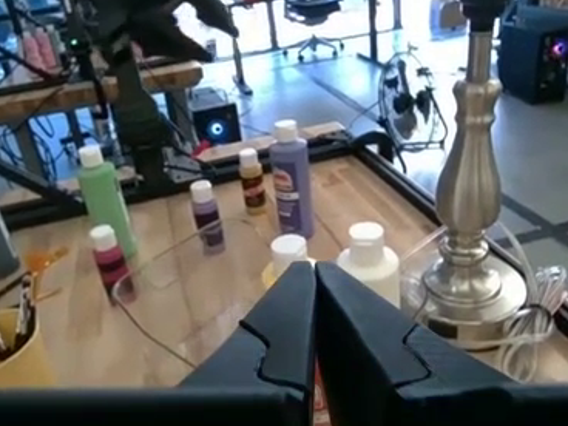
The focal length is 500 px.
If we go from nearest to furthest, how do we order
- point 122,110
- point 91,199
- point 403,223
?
point 91,199 → point 403,223 → point 122,110

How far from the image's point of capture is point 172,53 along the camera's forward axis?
52.0 cm

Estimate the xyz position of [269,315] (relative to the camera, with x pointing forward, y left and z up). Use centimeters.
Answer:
(7.9, 0.2, -1.6)

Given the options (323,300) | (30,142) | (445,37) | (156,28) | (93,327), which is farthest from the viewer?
(445,37)

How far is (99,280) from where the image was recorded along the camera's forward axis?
0.666 m

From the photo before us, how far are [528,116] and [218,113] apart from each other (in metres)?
2.160

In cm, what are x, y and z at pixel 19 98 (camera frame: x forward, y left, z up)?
(158.1, 84.7, 36.8)

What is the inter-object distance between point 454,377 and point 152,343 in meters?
0.527

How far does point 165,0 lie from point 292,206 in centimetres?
28.9

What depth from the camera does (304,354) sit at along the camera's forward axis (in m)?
0.067

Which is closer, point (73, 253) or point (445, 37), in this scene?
point (73, 253)

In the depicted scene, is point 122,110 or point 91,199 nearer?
point 91,199

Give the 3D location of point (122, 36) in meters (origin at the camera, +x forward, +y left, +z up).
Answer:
(0.506, 0.164, 0.180)

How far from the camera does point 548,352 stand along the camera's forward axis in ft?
1.498

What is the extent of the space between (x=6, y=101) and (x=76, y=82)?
0.737 ft

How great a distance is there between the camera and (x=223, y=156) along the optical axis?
3.067 ft

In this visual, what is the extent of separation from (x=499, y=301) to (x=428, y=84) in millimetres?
2419

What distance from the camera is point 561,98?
329.0cm

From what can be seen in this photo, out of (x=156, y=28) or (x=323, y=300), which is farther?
(x=156, y=28)

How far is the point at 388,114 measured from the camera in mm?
2588

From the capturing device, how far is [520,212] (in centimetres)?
221.7

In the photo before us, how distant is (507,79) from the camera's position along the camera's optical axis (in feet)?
10.958

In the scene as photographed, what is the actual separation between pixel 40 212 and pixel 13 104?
36.66 inches
